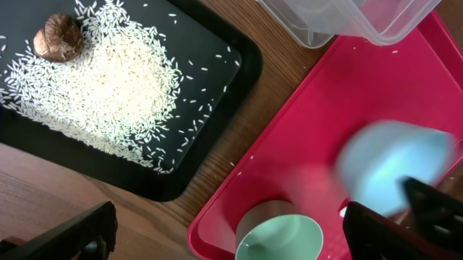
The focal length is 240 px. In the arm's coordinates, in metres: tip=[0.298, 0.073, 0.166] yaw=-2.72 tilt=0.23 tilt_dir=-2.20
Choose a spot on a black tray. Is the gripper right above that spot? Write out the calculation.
Black tray: at (201, 35)
Going straight down, the gripper lands at: (199, 108)
Offset right in the image ~ 0.004 m
Offset up in the image ~ 0.075 m
Image right, in the arm's axes = (cos(yaw), sin(yaw)) = (cos(-2.72), sin(-2.72)) = (-0.912, -0.409)
Image up, in the arm's axes = (-sin(yaw), cos(yaw)) = (0.409, -0.912)
Move = offset right * image right + offset up * image up = 0.004 * (-0.912, -0.409) + 0.075 * (0.409, -0.912) = (0.027, -0.070) m
New position = tip + move = (0.298, 0.073) + (0.027, -0.070) = (0.325, 0.003) m
Distance to move = sqrt(0.027**2 + (-0.070)**2) = 0.075 m
Lined up (within 0.02 m)? 0.075 >= 0.02, so no
